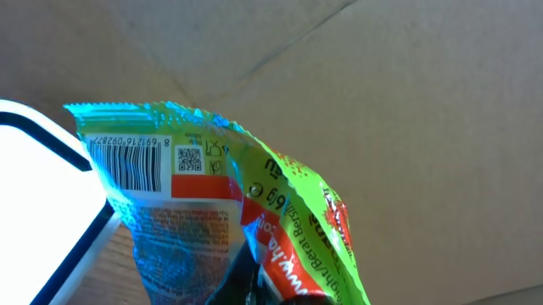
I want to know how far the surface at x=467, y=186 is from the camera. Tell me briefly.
The surface at x=467, y=186 is at a depth of 31.8 cm.
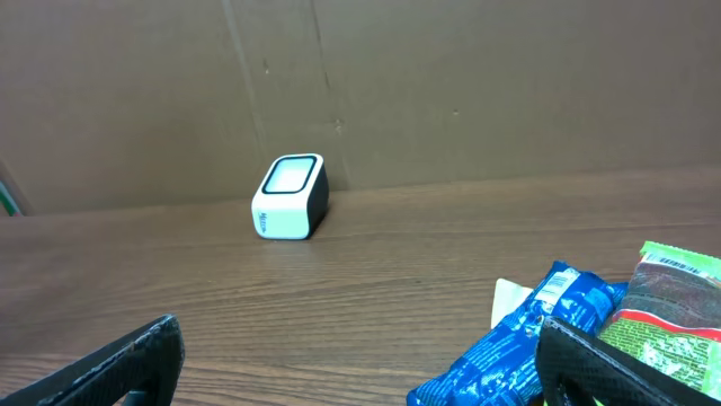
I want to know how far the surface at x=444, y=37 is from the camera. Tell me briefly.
The surface at x=444, y=37 is at a depth of 53.3 cm.
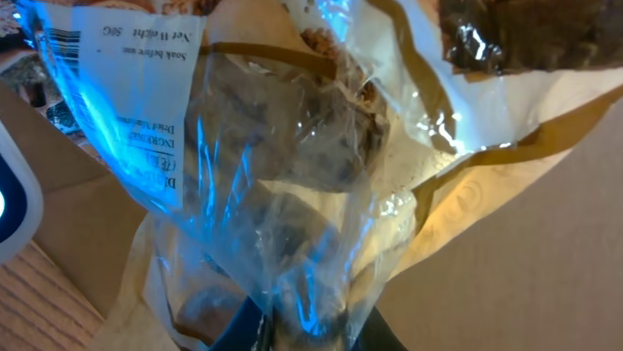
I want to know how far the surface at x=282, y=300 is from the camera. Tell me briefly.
The surface at x=282, y=300 is at a depth of 7.1 cm.
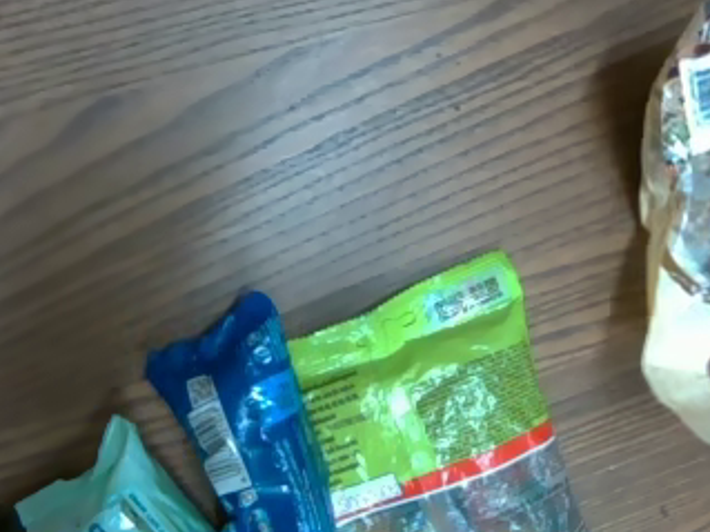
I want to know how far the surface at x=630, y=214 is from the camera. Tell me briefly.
The surface at x=630, y=214 is at a depth of 34.8 cm.
